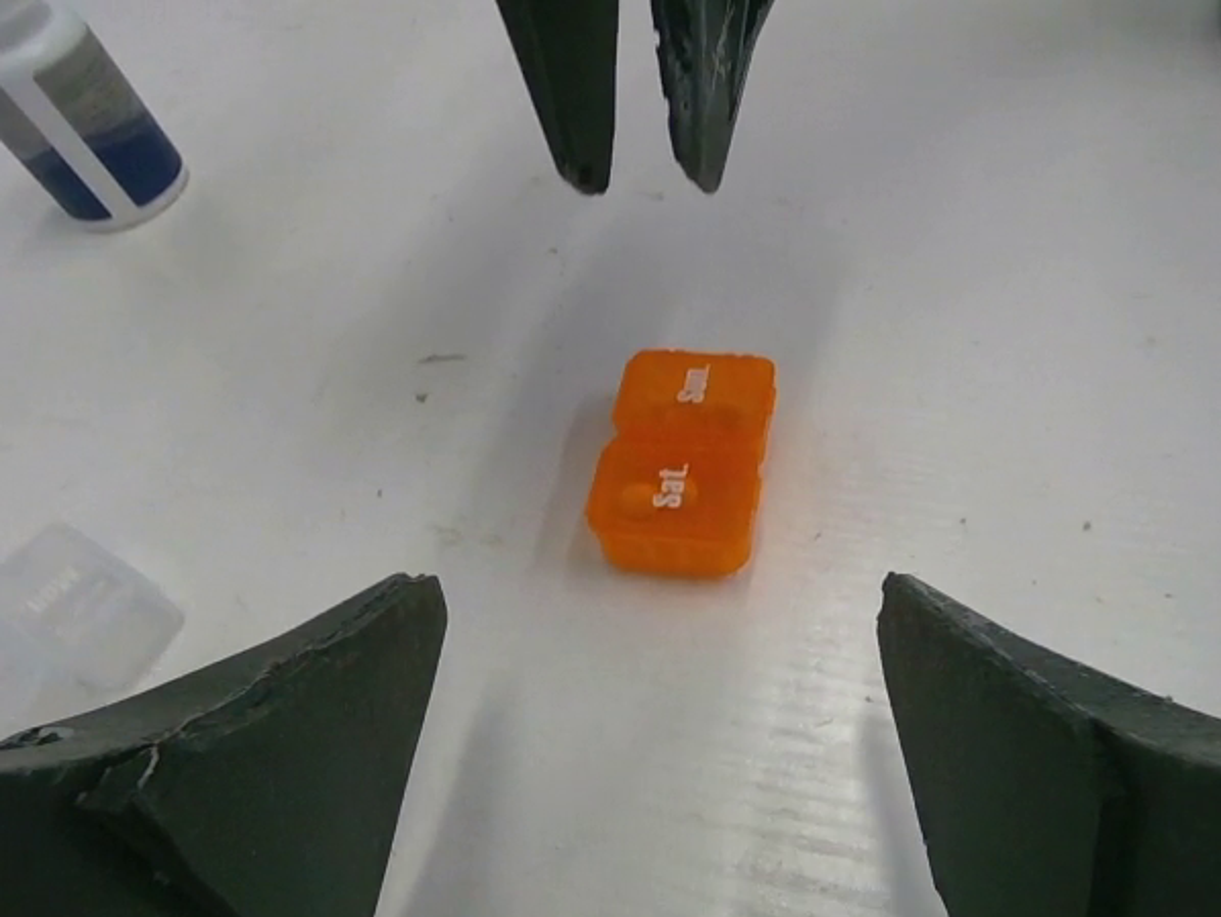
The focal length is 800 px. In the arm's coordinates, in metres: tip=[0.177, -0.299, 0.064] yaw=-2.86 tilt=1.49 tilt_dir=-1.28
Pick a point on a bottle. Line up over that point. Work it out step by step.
Bottle: at (78, 127)
Where the gripper would land: (686, 689)
Error right in the image: about -0.216 m
Error up in the image: about 0.205 m
Image right, in the arm's axes = (cos(yaw), sin(yaw)) = (cos(-2.86), sin(-2.86)) = (-0.961, -0.278)
Image up, in the arm's axes = (-sin(yaw), cos(yaw)) = (0.278, -0.961)
Move = error right * image right + error up * image up = -0.216 * (-0.961, -0.278) + 0.205 * (0.278, -0.961) = (0.265, -0.137) m
Target = tip + move = (0.177, -0.299) + (0.265, -0.137) = (0.442, -0.436) m
Length of the move = sqrt(0.265^2 + (-0.137)^2) = 0.298 m
Lined up before the move (within 0.02 m)? 0.298 >= 0.02, so no
